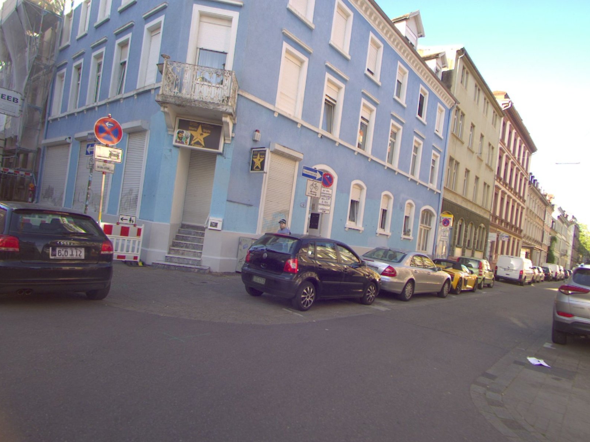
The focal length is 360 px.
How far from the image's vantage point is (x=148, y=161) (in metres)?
11.1

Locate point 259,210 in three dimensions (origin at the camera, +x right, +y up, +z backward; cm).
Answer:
(-112, 32, -1164)

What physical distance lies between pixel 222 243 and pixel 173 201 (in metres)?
1.84

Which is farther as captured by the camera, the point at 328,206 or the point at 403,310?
the point at 328,206

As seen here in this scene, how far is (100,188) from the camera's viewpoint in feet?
43.4

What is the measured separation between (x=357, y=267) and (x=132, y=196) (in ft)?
24.3

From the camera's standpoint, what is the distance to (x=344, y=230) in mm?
15290

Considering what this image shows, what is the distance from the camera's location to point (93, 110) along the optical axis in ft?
47.9

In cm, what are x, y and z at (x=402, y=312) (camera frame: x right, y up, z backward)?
(267, -218, -883)

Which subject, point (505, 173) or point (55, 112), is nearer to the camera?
point (55, 112)

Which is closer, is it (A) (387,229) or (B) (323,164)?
(B) (323,164)

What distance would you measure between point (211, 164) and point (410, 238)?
1263cm

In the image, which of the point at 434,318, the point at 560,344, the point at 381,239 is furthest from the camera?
the point at 381,239

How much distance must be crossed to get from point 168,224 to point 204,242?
117 centimetres

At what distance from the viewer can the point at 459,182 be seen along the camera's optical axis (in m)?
25.7

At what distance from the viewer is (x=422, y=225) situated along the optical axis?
21.9 m

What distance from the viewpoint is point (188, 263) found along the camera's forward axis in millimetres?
10411

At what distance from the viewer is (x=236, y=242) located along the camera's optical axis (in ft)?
36.0

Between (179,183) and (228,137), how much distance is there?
204 centimetres

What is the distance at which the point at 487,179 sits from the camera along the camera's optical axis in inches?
1221

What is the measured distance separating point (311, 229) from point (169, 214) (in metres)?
6.19

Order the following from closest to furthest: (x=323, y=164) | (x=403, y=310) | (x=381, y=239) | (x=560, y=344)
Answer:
(x=560, y=344), (x=403, y=310), (x=323, y=164), (x=381, y=239)

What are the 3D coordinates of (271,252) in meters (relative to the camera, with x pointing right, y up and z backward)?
(-0.46, -0.61, -7.20)
